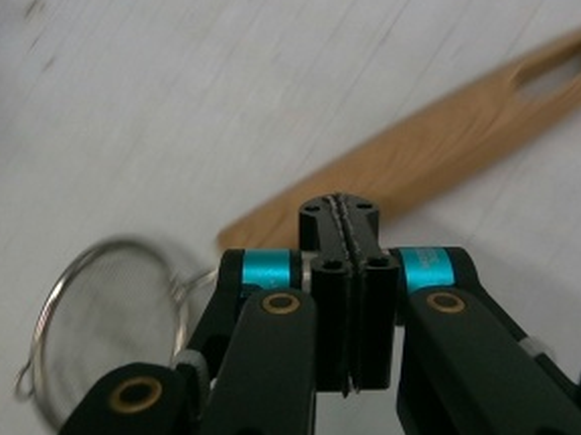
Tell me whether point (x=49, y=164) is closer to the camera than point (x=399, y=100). no
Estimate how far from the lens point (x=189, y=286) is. 15.6 cm
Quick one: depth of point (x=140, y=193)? 18.0 cm
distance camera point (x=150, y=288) 16.4 cm
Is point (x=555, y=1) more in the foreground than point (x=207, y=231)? yes
